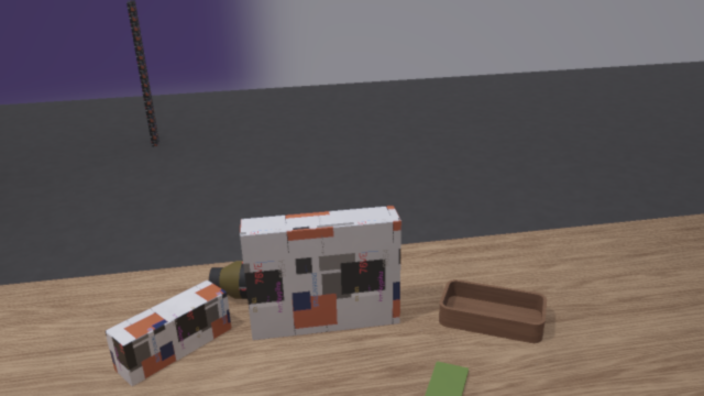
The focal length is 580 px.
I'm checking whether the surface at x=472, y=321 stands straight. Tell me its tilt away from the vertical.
approx. 0°

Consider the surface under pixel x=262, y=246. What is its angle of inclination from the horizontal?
approx. 90°

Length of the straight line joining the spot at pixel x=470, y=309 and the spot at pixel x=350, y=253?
approx. 167 mm

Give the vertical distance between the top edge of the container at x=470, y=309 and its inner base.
approx. 21 mm

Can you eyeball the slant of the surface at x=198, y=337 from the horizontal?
approx. 90°

